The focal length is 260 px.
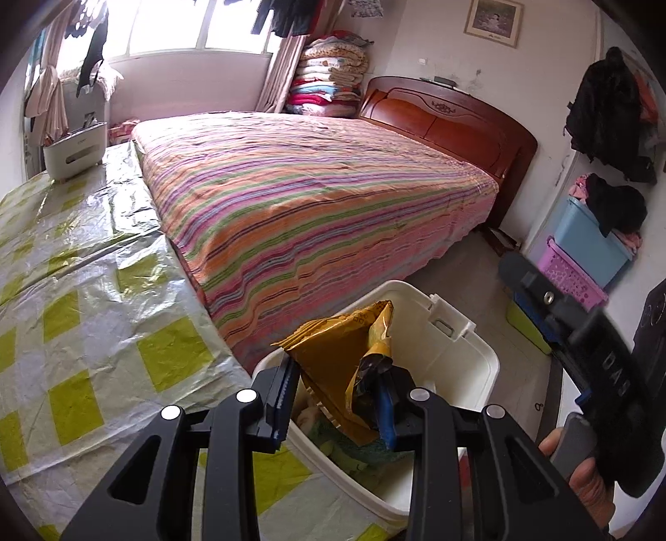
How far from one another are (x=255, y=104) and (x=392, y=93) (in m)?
1.54

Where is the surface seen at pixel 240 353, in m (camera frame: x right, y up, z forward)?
(-0.150, -0.115, 0.388)

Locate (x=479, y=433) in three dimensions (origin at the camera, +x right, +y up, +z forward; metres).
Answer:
(0.049, -0.050, 0.063)

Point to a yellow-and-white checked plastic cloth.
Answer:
(83, 316)

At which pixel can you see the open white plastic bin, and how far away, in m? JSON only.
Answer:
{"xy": [466, 366], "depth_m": 0.261}

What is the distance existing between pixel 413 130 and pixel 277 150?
1.81 metres

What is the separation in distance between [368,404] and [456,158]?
2159 millimetres

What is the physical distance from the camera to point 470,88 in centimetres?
146.6

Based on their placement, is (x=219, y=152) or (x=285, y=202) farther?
(x=219, y=152)

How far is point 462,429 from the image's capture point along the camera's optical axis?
0.217 feet

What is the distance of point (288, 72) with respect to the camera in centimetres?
204.3

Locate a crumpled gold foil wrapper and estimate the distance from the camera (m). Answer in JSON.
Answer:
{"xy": [341, 354], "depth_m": 0.106}

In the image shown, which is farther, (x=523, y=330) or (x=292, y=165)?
(x=523, y=330)

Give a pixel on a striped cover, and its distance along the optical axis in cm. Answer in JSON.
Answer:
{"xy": [316, 208], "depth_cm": 41.9}

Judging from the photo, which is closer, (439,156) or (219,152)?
(219,152)

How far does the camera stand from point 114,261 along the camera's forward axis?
0.728 ft

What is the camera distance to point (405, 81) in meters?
1.80

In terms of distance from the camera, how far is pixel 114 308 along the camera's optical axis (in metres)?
0.18

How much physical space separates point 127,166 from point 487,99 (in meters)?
2.38

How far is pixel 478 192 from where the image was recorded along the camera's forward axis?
45.25 inches

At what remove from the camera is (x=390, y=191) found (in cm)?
58.6
